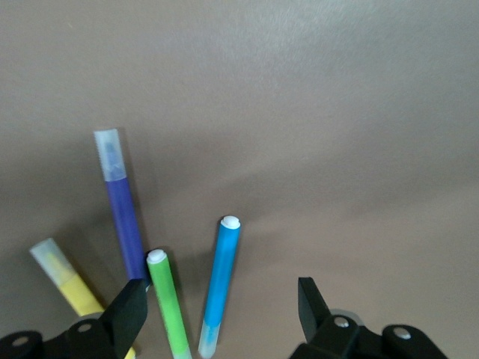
(1) Robot: what's my move to the blue marker seen at (x=107, y=138) in my own frame, on all axes?
Solution: 8.1 centimeters left, 8.4 centimeters up, 4.6 centimeters forward
(2) How far apart are the fingertips and the green pen seen at (x=159, y=265)?
Solution: 8.0 centimeters
(3) Which way, and how far, should the hand shift sideways to be centered on the yellow pen seen at (x=49, y=256)?
Solution: 13.4 centimeters left
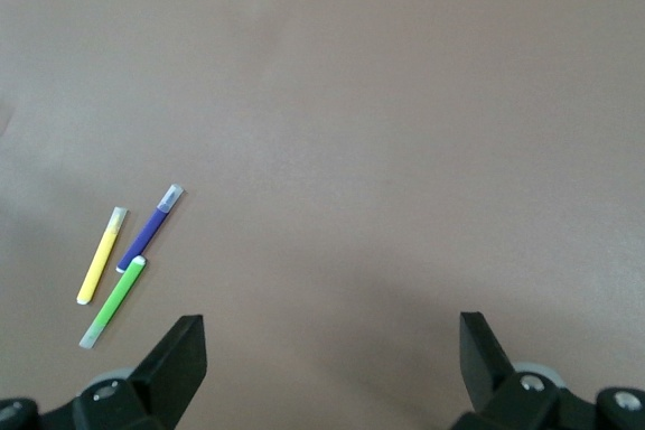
(4) How far apart are the fingertips and the blue marker?
Solution: 44.2 centimeters
